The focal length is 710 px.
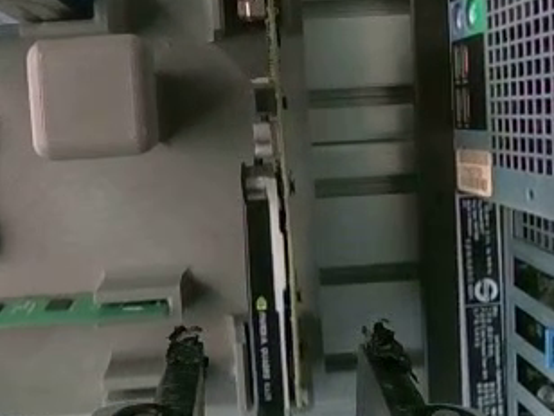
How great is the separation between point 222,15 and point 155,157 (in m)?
0.074

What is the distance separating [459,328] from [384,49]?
0.126 metres

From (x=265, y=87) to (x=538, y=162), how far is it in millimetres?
91

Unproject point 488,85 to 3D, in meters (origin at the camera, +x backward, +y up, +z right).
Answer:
(-0.261, 0.045, 0.078)

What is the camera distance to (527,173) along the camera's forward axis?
23.4cm

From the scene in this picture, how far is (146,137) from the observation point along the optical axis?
16.9 cm

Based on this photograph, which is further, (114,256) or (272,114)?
(114,256)

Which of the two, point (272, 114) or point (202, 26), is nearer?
point (272, 114)

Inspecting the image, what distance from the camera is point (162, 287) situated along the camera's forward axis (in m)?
0.290

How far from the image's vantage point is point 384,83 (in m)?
0.314

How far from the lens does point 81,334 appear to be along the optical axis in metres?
0.313

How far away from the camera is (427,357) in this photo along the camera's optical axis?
0.319 meters

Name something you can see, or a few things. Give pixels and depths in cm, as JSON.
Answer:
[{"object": "gpu", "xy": [272, 247], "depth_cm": 23.8}]

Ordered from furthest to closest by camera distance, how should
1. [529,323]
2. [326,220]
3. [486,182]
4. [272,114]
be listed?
[326,220]
[529,323]
[486,182]
[272,114]

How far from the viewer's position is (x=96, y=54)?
16.4 cm

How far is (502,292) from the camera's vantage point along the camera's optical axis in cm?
31.2

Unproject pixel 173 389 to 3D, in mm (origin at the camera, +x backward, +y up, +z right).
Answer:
(-126, -31, -18)

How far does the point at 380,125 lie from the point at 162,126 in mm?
96
